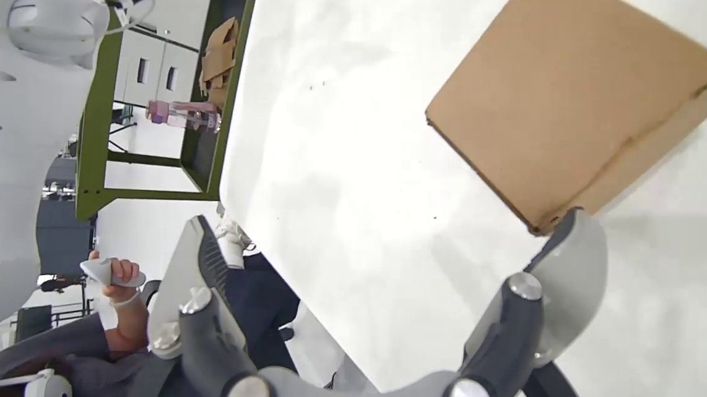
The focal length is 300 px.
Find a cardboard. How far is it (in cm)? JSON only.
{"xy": [575, 93], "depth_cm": 11.0}
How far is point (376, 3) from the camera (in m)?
0.284
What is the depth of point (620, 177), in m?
0.119
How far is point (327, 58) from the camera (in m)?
0.333
